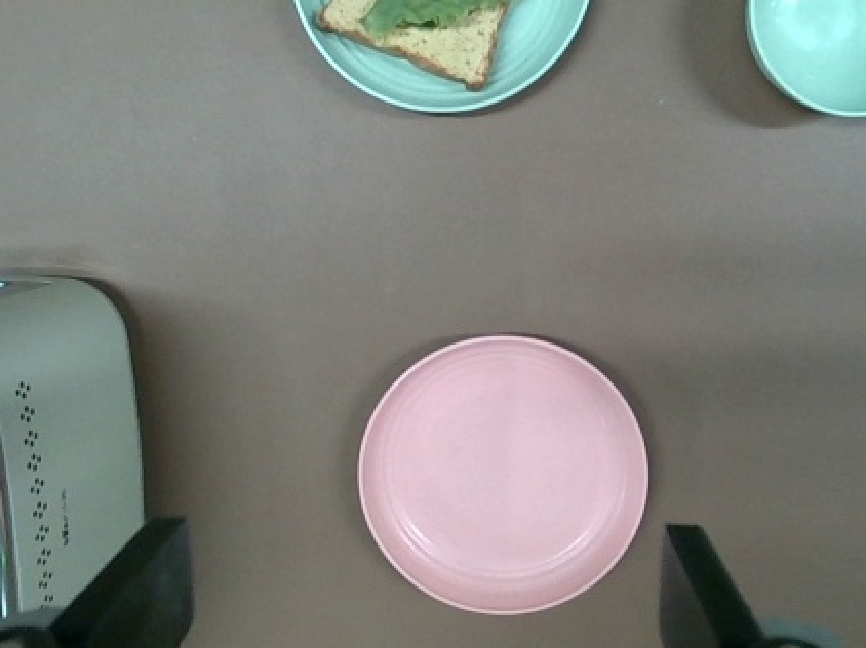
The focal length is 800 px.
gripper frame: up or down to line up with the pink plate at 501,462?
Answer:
To aim directly at the pink plate at 501,462, the end effector must shift, in its own frame, down.
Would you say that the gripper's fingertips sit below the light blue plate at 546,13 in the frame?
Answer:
Yes.
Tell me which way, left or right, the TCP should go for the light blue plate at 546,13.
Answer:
That's right.
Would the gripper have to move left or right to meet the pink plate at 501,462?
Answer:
Right!
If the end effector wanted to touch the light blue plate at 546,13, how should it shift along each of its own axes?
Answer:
Move the gripper 55 mm right, 197 mm up and 379 mm forward.
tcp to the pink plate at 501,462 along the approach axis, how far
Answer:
Around 393 mm forward.
